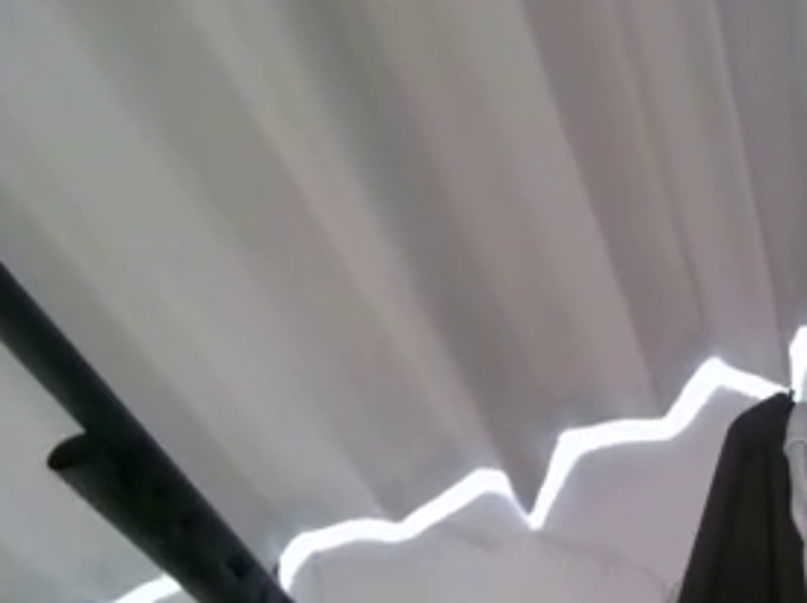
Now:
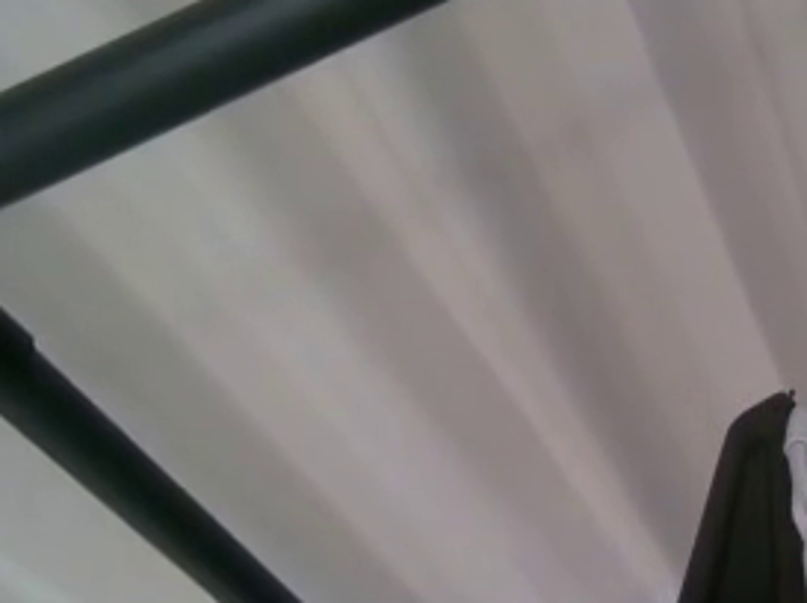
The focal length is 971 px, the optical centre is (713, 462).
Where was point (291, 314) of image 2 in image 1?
[35, 48]
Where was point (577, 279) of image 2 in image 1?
[372, 62]
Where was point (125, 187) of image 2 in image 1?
out of view
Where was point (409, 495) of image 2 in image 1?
[179, 290]
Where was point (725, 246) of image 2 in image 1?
[534, 51]
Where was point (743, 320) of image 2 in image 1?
[552, 139]
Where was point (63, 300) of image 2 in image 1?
out of view
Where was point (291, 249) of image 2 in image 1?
out of view
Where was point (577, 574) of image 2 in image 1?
[370, 408]
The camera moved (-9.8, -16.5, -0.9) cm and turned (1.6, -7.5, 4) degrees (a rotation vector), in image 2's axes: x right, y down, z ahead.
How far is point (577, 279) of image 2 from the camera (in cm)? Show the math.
Match in image 1: (372, 62)
Lens distortion: small
With the camera's turn undone = (372, 62) rotated by (-1.6, 7.5, -4) degrees = (487, 127)
Disparity in y = 127 - 279 = -152 px
Pixels from centre = 127 - 462 = -335 px
Depth = (focal length * move down - pixels from centre * move ahead) / disparity = (971 * (-16.5) - (-335) * (-0.9)) / (-152) = (-16021.5 - 301.5) / (-152) = -16323 / (-152) = 107.4 cm
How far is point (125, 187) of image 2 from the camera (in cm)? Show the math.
Match in image 1: out of view, so can't triangulate
Estimated depth: about 84.7 cm
